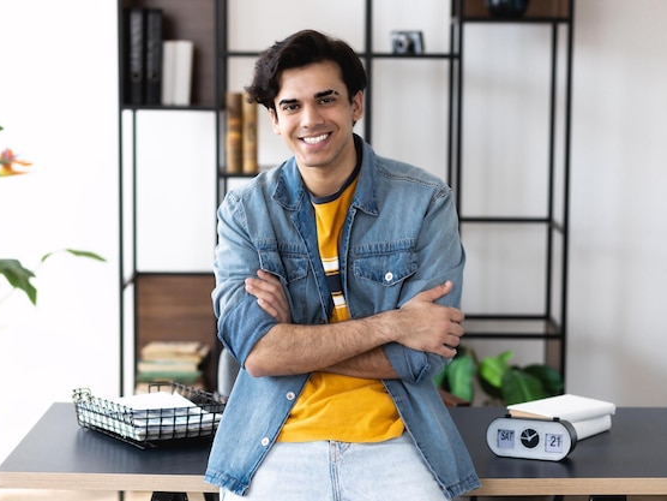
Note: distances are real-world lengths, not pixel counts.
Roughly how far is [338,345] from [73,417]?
2.36 ft

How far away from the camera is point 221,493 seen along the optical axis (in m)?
2.29

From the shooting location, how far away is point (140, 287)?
15.3 feet

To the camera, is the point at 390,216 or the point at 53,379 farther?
the point at 53,379

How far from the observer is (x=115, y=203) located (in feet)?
15.4

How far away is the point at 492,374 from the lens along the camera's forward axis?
14.0ft

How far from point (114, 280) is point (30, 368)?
0.55m

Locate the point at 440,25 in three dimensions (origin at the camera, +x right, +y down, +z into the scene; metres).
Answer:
(0.44, -0.92, 4.53)

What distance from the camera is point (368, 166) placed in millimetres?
2454

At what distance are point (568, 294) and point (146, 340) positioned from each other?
1793 mm

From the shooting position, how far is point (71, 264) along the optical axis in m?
4.79

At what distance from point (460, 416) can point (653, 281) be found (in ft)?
7.24

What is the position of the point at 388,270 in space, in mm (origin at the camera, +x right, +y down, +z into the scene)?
(118, 44, 2386)

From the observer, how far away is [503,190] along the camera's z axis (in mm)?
4590

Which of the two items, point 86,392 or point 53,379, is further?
point 53,379

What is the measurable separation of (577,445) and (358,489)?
0.53 m

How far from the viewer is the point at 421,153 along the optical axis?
4590mm

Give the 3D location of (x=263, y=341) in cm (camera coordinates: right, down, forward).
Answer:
(-15, 19, 230)

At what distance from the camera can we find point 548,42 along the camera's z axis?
14.8 feet

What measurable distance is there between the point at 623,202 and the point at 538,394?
0.98 metres

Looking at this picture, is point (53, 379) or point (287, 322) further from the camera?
point (53, 379)
